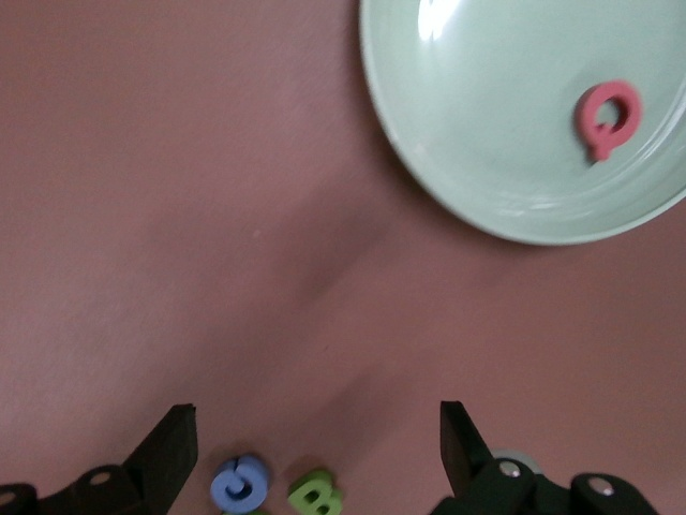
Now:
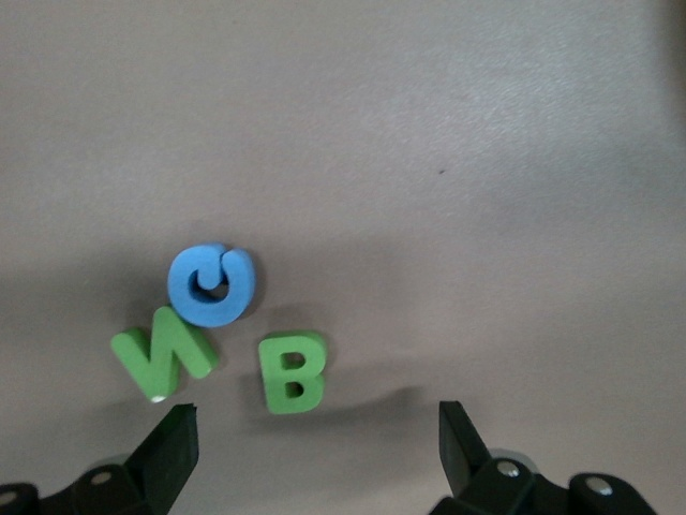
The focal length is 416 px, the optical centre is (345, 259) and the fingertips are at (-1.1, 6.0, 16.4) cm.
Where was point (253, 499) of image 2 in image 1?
out of view
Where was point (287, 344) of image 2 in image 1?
[304, 490]
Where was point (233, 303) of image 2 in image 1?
[258, 489]
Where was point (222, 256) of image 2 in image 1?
[236, 470]
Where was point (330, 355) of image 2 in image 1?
[332, 476]
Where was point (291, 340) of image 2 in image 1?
[304, 487]
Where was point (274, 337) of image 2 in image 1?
[294, 490]
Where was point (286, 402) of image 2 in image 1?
out of view
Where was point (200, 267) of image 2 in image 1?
[228, 483]
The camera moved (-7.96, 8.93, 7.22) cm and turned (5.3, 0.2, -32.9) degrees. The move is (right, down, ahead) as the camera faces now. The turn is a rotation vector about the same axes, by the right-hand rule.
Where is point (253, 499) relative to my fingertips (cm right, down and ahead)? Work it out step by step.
Match in image 1: out of view, so can't triangulate
Depth ≈ 17.8 cm
Right of the camera = (x - centre x) · depth / focal length = (253 - 345) · 17.8 / 416 = -3.9 cm
Down from the camera = (y - centre y) · depth / focal length = (499 - 259) · 17.8 / 416 = 10.3 cm
Offset = (right, down, depth) - fingertips = (-3.9, 10.3, 17.8) - (-1.1, 6.0, 16.4) = (-2.8, 4.3, 1.4) cm
Between the fingers? no
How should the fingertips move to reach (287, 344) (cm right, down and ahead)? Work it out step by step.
Match in image 1: (304, 490)
Lens distortion: small
Corrected for the turn = (304, 490) rotated by (-5.3, -0.2, 32.9) degrees = (164, 477)
Parallax in y = 477 - 344 = 133 px
Pixels from centre = 477 - 259 = 218 px
Depth = (focal length · move down - pixels from centre · move ahead) / parallax = (416 · 8.93 - 218 · 7.22) / 133 = (3714.88 - 1573.96) / 133 = 2140.92 / 133 = 16.1 cm
Right of the camera = (x - centre x) · depth / focal length = (287 - 345) · 16.1 / 416 = -2.2 cm
Down from the camera = (y - centre y) · depth / focal length = (344 - 259) · 16.1 / 416 = 3.3 cm
Offset = (right, down, depth) - fingertips = (-2.2, 3.3, 16.1) - (-1.1, 6.0, 16.4) = (-1.1, -2.7, -0.3) cm
Between the fingers? no
